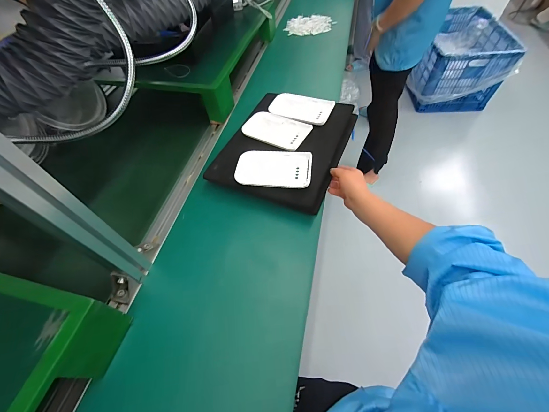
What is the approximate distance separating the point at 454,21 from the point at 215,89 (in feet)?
7.307

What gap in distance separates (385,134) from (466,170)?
1.292 metres

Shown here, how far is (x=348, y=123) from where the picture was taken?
633 mm

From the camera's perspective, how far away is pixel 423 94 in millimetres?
1749

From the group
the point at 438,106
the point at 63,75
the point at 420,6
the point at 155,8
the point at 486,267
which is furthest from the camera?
the point at 438,106

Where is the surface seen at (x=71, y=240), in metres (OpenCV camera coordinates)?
(-0.260, 0.045, 0.314)

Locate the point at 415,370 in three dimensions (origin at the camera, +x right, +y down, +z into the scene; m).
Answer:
(0.141, 0.165, 0.250)

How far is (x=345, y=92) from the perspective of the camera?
3.322 ft

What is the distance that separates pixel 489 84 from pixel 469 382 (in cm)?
203.4

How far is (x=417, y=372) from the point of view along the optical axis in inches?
9.73

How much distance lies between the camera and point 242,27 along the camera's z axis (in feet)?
3.019

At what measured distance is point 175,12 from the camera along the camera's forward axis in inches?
21.37

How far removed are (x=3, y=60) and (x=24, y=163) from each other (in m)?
0.206

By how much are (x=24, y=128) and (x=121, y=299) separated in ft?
1.410

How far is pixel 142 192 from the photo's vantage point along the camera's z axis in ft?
1.921

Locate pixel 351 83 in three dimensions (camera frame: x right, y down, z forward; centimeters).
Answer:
(31.2, -49.8, 103.1)

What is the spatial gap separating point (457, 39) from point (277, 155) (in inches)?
87.79

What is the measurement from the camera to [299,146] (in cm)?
56.5

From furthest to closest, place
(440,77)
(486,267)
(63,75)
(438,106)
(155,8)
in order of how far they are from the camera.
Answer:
(438,106) → (440,77) → (155,8) → (63,75) → (486,267)

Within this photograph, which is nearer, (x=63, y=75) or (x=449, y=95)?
(x=63, y=75)

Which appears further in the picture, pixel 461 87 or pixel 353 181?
pixel 461 87

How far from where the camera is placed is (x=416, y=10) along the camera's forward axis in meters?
0.913

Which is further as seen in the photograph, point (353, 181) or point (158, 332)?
point (353, 181)
